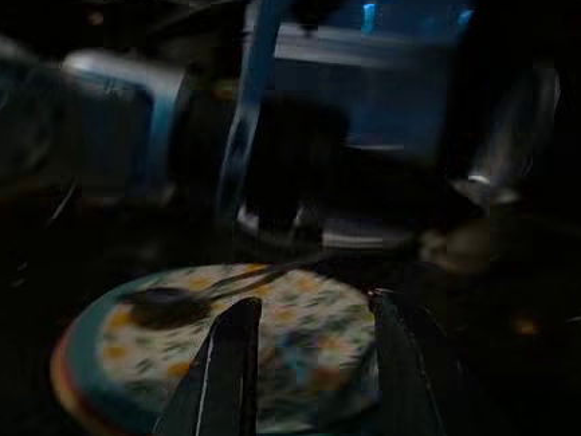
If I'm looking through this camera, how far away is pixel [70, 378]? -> Close to 26.9 cm.
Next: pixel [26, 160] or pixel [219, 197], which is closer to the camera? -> Should be pixel [26, 160].
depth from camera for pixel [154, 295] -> It's roughly 35.8 cm from the lens.
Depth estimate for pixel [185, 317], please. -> Around 33.7 cm.
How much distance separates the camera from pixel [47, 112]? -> Somewhere near 21.4 cm.
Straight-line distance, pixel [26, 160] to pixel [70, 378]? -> approx 11.9 cm
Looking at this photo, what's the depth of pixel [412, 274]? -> It's about 50.9 cm away.
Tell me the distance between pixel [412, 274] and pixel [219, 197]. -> Roughly 30.4 cm in a straight line.
